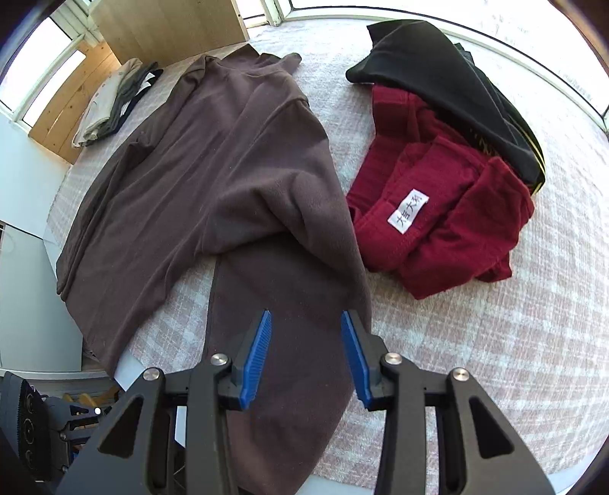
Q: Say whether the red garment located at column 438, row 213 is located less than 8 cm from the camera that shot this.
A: No.
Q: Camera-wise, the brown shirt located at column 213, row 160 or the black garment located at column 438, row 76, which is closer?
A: The black garment.
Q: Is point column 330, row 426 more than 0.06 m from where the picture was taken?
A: Yes.
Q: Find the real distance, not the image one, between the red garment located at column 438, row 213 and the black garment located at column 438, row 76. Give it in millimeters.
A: 152 mm.
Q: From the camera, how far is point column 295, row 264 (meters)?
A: 0.191 m.
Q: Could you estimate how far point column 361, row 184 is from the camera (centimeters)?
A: 19.6 cm.
